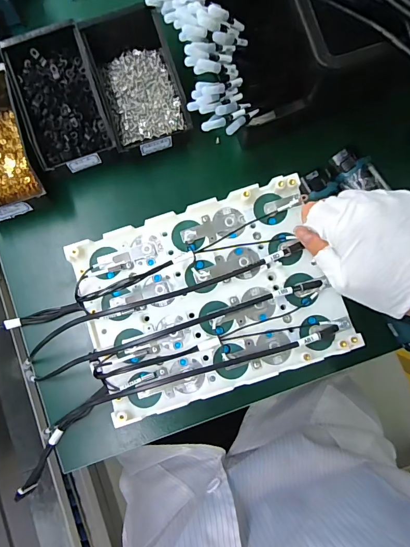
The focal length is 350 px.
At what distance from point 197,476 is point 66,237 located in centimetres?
39.6

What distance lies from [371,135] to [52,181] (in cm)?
48.3

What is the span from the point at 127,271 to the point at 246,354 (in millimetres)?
138

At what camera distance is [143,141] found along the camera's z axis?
1.594 ft

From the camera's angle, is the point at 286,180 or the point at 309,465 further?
the point at 309,465

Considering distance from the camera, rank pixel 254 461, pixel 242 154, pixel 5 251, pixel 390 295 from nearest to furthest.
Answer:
pixel 390 295 < pixel 254 461 < pixel 5 251 < pixel 242 154

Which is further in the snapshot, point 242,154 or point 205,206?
point 242,154

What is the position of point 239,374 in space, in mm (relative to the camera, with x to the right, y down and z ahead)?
(32, 93, 320)

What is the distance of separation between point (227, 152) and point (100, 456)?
0.461 meters

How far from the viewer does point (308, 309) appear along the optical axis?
1.107 feet

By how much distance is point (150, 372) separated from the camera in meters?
0.318

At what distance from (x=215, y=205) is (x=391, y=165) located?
1.222ft

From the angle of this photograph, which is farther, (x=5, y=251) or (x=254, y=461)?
(x=5, y=251)

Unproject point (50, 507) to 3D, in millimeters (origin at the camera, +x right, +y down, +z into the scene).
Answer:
(-349, 528, 731)

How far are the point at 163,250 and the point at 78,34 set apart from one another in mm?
338

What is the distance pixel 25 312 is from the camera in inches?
18.56

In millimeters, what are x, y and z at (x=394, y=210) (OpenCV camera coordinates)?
(148, -48, 291)

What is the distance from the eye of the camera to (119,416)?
29.5 centimetres

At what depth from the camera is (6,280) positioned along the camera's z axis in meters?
0.481

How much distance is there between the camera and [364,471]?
34.7cm

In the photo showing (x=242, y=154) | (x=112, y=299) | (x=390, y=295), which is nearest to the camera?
(x=390, y=295)

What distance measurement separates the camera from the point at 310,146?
531 mm

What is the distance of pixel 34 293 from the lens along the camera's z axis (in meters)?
0.482
